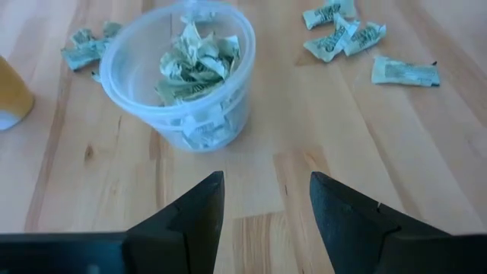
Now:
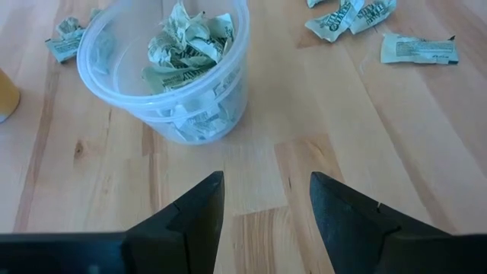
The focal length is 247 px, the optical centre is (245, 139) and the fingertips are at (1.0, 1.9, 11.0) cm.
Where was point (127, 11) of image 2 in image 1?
[143, 28]
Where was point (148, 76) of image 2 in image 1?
[160, 88]
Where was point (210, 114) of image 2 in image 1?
[216, 124]
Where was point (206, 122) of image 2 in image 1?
[212, 131]
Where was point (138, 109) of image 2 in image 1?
[150, 117]
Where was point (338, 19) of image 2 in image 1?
[333, 41]
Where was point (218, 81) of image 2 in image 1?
[225, 96]
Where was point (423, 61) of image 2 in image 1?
[409, 82]
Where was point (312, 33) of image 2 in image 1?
[309, 53]
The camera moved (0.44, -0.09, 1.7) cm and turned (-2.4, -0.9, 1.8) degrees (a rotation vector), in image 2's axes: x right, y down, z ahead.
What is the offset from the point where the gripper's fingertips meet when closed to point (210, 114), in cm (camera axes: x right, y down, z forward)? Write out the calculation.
Match in image 1: (216, 124)
Lens distortion: small
Corrected for the turn = (216, 124) rotated by (2.4, 0.9, -1.8) degrees = (219, 114)
Parallax in x = 219 − 210 = 9 px, too small to triangulate
Depth ≈ 16.1 cm
Right of the camera = (x − centre x) × depth ÷ focal length = (210 − 245) × 16.1 ÷ 247 = -2.3 cm
Down from the camera = (y − centre y) × depth ÷ focal length = (114 − 139) × 16.1 ÷ 247 = -1.6 cm
Offset = (right, down, depth) − fingertips = (-2.3, -1.6, 16.1) − (1.0, 1.9, 11.0) = (-3.3, -3.5, 5.1) cm
Is that point where the fingertips would close? no
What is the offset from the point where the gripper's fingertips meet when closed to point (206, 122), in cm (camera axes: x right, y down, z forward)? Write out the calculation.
Match in image 1: (212, 131)
Lens distortion: small
Corrected for the turn = (212, 131) rotated by (2.4, 0.9, -1.8) degrees = (215, 122)
Parallax in x = 215 − 206 = 9 px, too small to triangulate
Depth ≈ 16.8 cm
Right of the camera = (x − centre x) × depth ÷ focal length = (206 − 245) × 16.8 ÷ 247 = -2.7 cm
Down from the camera = (y − centre y) × depth ÷ focal length = (122 − 139) × 16.8 ÷ 247 = -1.2 cm
Offset = (right, down, depth) − fingertips = (-2.7, -1.2, 16.8) − (1.0, 1.9, 11.0) = (-3.7, -3.1, 5.8) cm
Is that point where the fingertips would close? no
